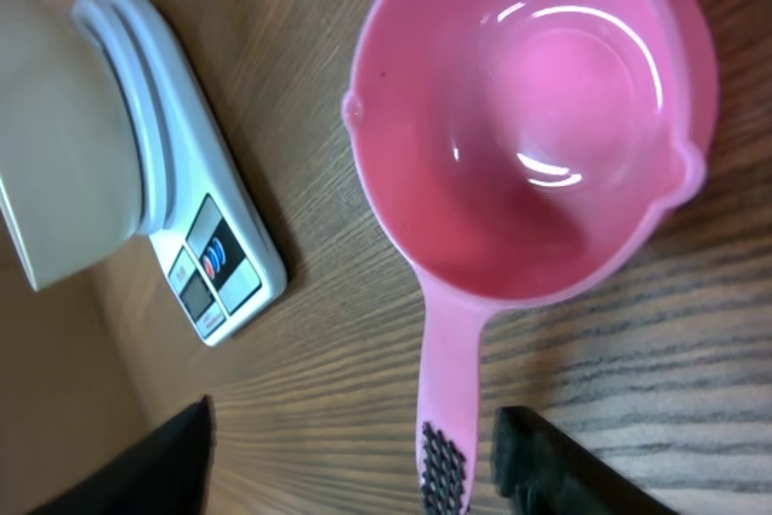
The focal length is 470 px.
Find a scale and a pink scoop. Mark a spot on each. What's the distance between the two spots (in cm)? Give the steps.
Scale: pixel (110, 165), depth ~ 23.5 cm
Pink scoop: pixel (529, 106), depth ~ 10.8 cm
Offset in the image plane ~ 16.7 cm
Depth offset = 23.5 - 10.8 = 12.7 cm
Distance = sqrt(offset in the image plane**2 + depth offset**2) = sqrt(16.7**2 + 12.7**2) = 21.0 cm
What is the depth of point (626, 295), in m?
0.111
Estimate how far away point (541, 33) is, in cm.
10.1
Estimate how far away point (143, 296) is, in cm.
55.2
